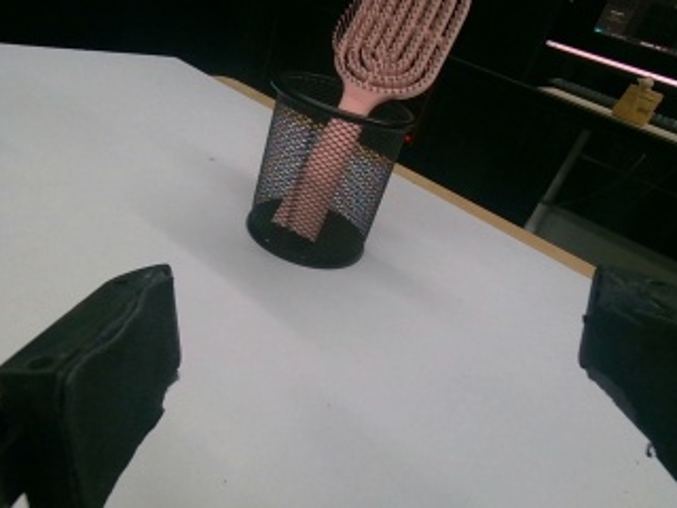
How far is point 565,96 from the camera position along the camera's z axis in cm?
122.6

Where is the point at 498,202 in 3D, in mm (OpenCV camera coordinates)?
(598, -194, 1721)

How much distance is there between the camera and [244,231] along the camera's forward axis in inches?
11.97

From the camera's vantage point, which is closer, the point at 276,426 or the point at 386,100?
the point at 276,426

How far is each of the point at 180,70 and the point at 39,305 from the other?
1.586ft

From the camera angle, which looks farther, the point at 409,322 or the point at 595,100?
the point at 595,100

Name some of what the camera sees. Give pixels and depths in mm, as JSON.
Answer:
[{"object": "cup", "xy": [326, 180], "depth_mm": 266}, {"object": "brush", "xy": [400, 37], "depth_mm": 307}]

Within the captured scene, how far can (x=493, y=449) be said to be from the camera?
8.18 inches

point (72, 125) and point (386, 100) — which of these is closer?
point (386, 100)

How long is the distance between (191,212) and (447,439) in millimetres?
208

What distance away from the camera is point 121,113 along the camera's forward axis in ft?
1.360

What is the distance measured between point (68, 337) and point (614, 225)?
1.802 metres

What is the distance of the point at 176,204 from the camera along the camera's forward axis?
0.308m

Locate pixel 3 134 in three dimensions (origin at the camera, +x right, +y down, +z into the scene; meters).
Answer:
(-0.233, -0.083, 0.317)

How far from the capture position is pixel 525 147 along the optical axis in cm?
161.7

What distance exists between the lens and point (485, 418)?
223mm

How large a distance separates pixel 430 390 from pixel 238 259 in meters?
0.132

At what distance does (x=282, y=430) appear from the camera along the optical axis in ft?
0.600
